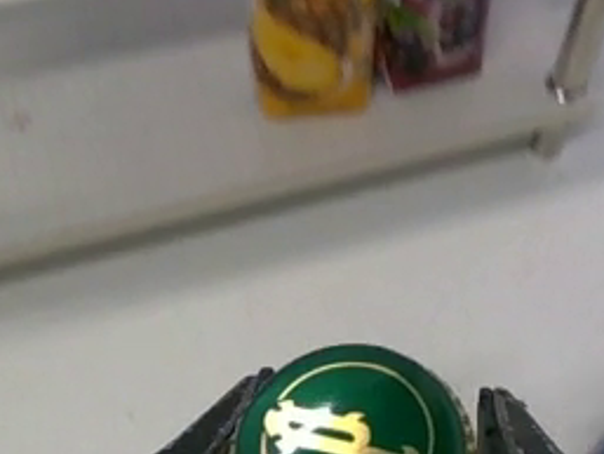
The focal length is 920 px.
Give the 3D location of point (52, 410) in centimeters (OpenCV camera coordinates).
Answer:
(-14.5, 10.8, 55.5)

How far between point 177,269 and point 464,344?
192mm

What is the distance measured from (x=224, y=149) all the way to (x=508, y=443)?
0.49 m

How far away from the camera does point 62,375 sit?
0.57m

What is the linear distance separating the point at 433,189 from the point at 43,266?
266 millimetres

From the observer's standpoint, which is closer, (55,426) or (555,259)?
(55,426)

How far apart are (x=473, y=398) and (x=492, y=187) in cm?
16.9

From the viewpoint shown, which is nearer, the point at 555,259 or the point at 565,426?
the point at 565,426

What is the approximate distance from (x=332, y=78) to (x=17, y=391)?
26.4 cm

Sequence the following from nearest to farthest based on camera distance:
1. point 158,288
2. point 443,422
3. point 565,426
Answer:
1. point 443,422
2. point 565,426
3. point 158,288

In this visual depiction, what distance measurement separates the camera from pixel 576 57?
593mm

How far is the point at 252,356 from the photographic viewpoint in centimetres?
57.6

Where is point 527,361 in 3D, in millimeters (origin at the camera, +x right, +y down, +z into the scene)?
(145, 86, 575)

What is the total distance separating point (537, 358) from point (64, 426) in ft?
0.95

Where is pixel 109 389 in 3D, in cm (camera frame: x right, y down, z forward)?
(-11.4, 9.8, 56.3)

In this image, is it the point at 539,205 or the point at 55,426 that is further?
the point at 539,205

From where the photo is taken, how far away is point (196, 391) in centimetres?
56.2

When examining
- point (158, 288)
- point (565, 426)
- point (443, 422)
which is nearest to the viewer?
point (443, 422)

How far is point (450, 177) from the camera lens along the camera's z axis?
66.1 cm

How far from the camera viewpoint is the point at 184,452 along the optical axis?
0.11 metres

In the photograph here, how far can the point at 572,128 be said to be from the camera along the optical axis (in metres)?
0.69

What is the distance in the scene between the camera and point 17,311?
592 mm

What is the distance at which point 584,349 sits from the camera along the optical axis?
0.58m
